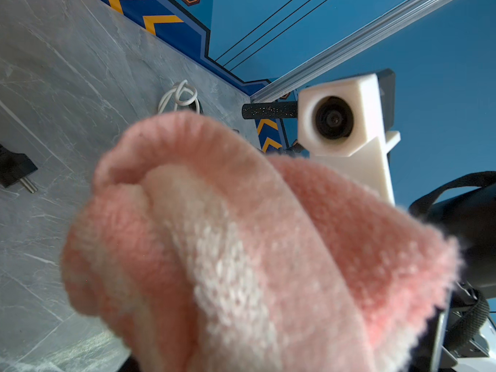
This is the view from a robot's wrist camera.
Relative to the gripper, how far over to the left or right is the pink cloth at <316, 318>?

0.017 m to the right

